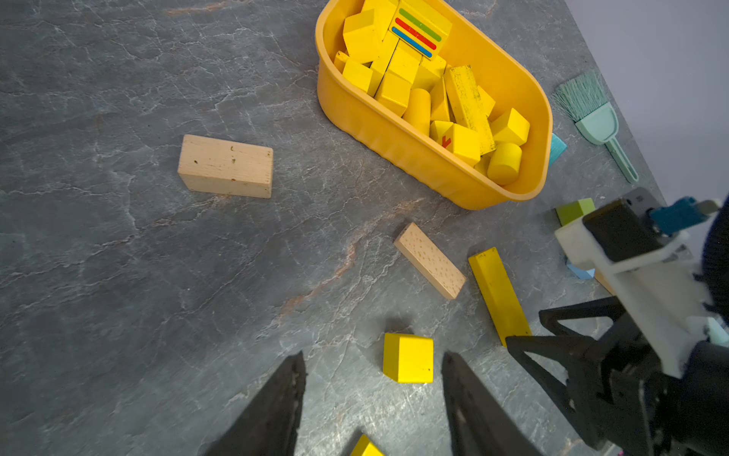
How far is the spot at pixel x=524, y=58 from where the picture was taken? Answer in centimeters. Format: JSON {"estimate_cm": 41.6}
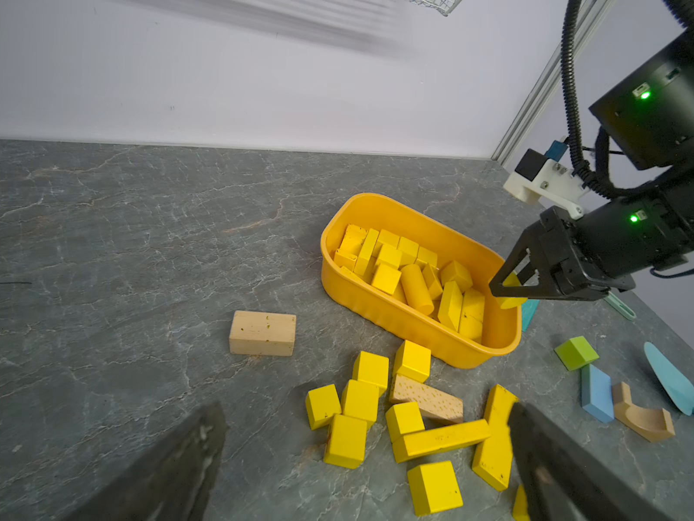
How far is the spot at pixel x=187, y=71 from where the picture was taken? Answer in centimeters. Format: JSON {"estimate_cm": 44.5}
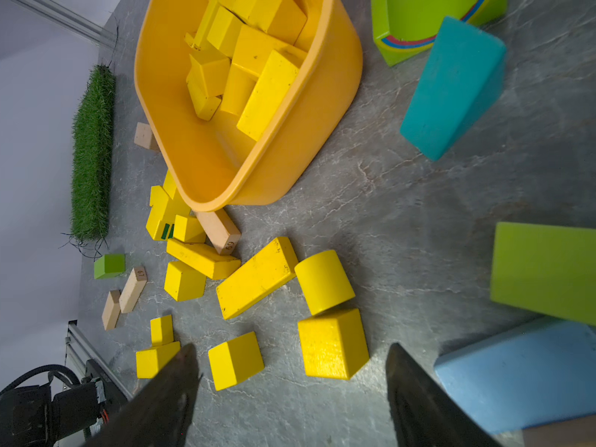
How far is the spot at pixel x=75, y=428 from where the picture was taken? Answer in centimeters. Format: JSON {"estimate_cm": 38.1}
